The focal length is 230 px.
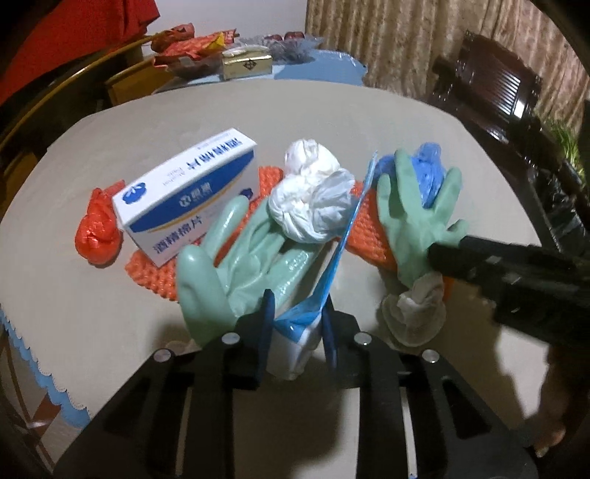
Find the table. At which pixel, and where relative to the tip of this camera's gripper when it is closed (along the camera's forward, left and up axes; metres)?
(332, 110), offset (0.189, -0.057, 0.248)

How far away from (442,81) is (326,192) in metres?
1.408

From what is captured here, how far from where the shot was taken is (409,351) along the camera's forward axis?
0.133 metres

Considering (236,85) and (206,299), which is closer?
(206,299)

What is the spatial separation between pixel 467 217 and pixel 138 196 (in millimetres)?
305

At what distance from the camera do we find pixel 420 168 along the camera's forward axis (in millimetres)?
179

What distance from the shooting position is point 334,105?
0.332m

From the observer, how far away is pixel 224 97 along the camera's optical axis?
1.160 feet

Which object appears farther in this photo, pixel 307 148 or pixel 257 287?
pixel 307 148

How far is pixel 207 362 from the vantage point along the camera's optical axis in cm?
6.3

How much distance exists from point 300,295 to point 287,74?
1.730 ft

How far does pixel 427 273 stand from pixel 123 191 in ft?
0.660

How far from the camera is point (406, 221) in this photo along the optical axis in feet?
0.484

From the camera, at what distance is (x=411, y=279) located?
14.1 cm

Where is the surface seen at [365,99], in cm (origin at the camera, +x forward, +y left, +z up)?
(36.1, -13.3, 27.6)

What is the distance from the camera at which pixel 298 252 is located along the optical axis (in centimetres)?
15.6

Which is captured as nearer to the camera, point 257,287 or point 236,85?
point 257,287

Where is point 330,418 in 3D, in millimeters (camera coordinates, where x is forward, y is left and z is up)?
(110, -21, -111)
